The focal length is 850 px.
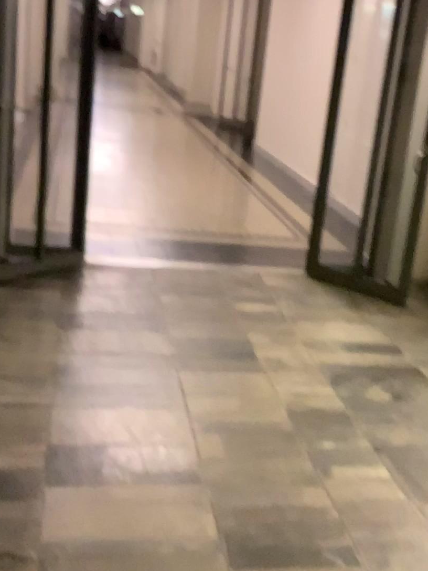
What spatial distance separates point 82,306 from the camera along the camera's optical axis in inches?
194

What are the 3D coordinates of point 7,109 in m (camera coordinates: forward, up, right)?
(4.93, 1.01, -1.18)

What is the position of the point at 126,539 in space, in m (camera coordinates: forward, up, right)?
(2.78, -0.82, -0.28)

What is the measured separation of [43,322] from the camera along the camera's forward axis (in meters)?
4.62

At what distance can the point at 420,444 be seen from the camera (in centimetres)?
366

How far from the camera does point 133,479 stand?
3147 mm

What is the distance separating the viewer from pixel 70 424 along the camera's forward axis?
11.6ft

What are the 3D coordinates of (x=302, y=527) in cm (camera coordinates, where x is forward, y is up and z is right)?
(294, -84, 31)

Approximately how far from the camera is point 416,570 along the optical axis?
9.00ft

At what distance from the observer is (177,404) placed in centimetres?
380

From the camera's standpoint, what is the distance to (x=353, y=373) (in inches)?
173

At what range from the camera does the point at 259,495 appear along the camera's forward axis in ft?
10.2
